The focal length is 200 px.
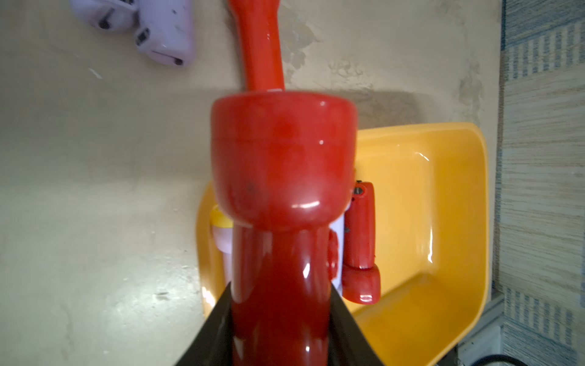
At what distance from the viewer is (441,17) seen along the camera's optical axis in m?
0.315

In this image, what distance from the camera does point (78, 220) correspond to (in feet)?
0.498

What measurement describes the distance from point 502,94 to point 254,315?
656 millimetres

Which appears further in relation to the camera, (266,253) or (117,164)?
(117,164)

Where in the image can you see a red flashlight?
(281,190)

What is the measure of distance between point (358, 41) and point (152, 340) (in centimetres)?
35.9

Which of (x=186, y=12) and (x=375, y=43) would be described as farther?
(x=375, y=43)

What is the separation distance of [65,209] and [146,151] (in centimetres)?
6.6

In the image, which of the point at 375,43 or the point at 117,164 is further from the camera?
the point at 375,43

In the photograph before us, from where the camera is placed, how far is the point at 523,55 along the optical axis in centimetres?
42.7

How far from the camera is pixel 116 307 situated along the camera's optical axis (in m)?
0.164

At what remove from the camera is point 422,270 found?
32.2 cm

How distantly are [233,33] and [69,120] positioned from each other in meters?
0.145

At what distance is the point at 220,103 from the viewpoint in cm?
6.0

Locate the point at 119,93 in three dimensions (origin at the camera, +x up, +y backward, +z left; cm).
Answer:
(6.1, -15.8, 12.7)

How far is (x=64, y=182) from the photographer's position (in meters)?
0.148

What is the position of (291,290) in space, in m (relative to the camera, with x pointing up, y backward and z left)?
(-0.032, -0.062, -0.002)

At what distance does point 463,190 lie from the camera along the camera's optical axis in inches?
11.40
